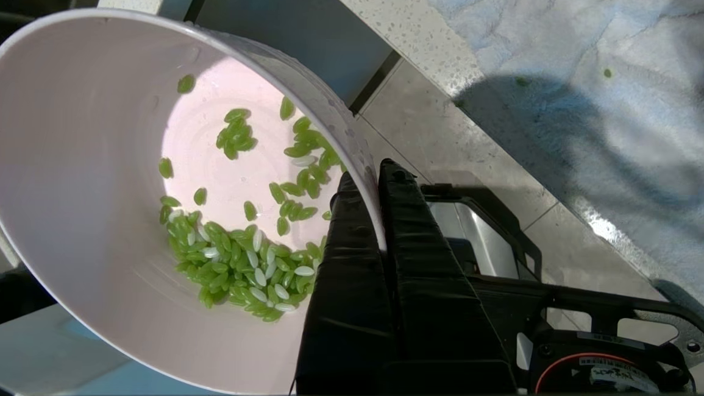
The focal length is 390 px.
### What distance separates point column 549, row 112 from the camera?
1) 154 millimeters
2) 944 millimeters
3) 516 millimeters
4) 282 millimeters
4

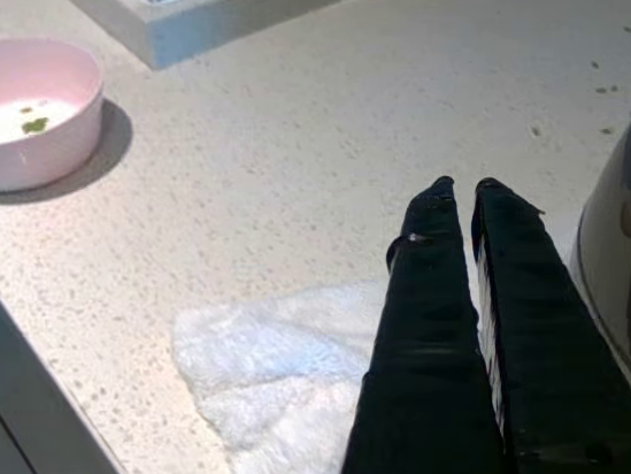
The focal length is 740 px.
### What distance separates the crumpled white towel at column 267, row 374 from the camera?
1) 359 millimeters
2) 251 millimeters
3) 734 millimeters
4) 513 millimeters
1

